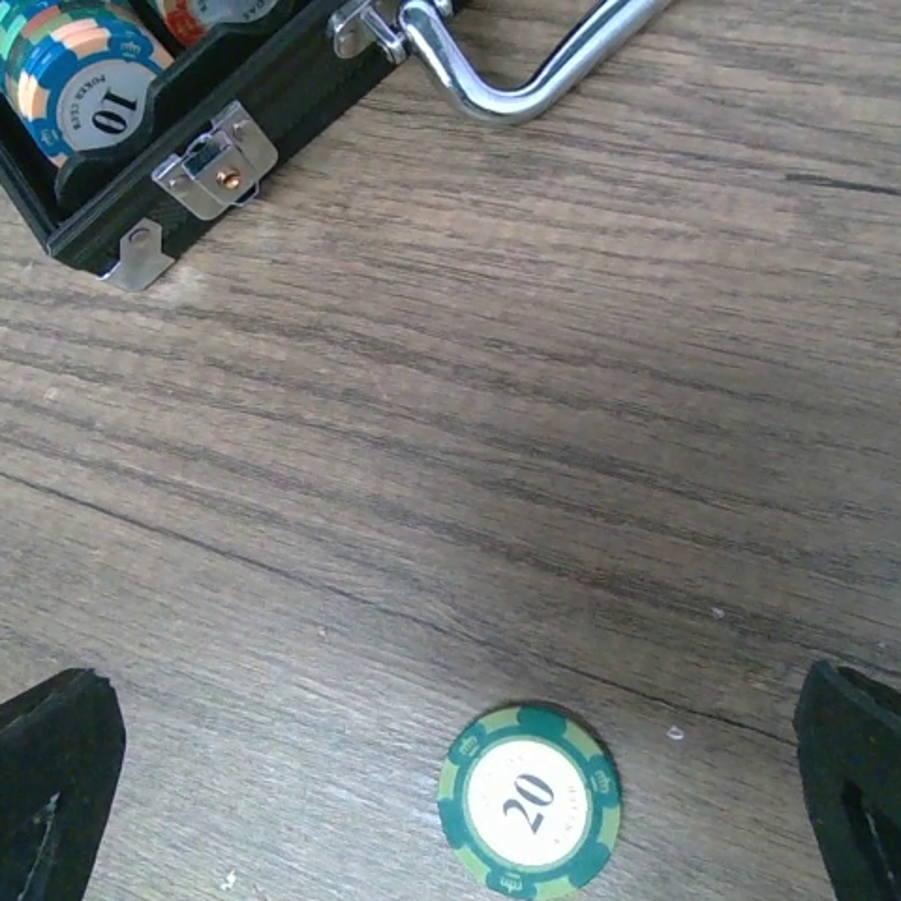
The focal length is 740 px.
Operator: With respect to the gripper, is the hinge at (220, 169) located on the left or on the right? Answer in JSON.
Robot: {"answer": "left"}
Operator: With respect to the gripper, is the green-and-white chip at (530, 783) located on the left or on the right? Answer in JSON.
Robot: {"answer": "right"}
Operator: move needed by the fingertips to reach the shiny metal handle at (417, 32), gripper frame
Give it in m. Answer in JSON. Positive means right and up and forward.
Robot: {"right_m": -0.010, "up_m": 0.088, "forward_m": 0.123}
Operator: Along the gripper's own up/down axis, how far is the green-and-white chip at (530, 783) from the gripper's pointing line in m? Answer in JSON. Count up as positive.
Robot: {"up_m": -0.062}
